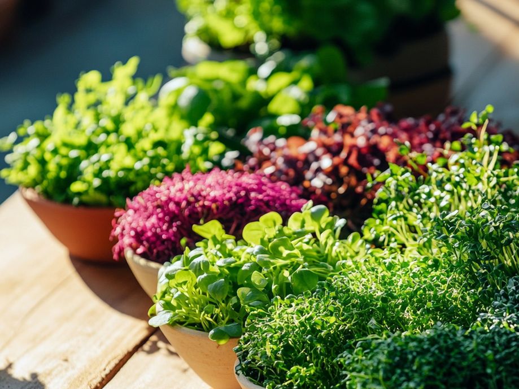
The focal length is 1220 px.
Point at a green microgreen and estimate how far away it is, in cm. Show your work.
Position in the image: (249, 269)
Edge pixels: (149, 311), (356, 234)
Size in the image = √((356 - 149)² + (311 - 234)²) = 221 px
True size ≈ 13.4 cm
Depth = focal length × true size / size in the image = 1220 × 13.4 / 221 = 74.0 cm
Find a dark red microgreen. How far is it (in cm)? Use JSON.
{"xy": [359, 153], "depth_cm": 90.8}
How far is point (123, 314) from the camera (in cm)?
89.6
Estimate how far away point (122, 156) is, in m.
0.93
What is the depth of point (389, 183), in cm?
78.2
